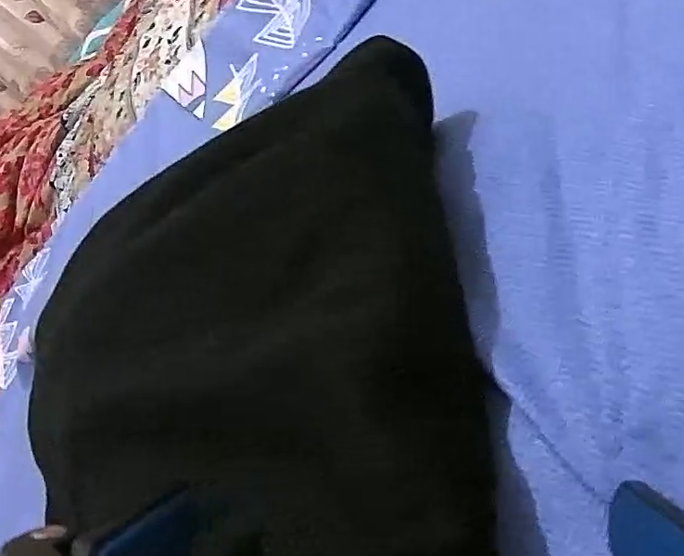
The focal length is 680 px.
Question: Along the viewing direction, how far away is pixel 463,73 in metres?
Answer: Around 0.282 meters.

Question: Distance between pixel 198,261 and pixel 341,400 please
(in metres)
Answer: roughly 0.067 meters

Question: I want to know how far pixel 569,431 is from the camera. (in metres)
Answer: It's about 0.147 meters away.

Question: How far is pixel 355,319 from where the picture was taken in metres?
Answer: I'd estimate 0.166 meters.

